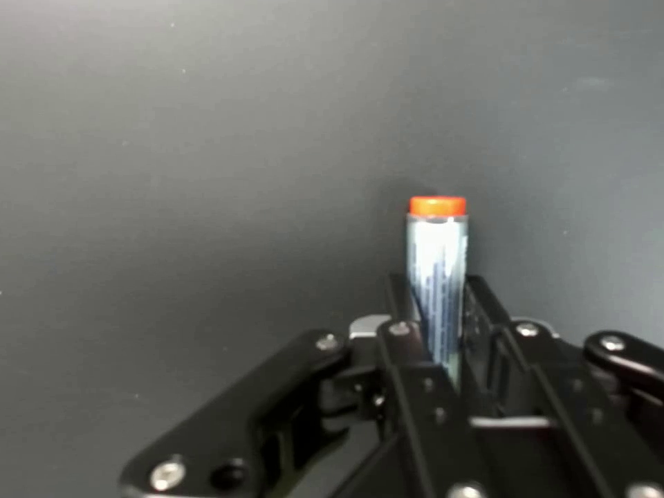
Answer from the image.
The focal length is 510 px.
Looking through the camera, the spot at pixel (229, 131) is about 16.6 cm away.
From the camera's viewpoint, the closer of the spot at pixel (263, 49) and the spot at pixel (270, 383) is the spot at pixel (270, 383).
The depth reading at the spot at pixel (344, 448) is 17.9 cm.
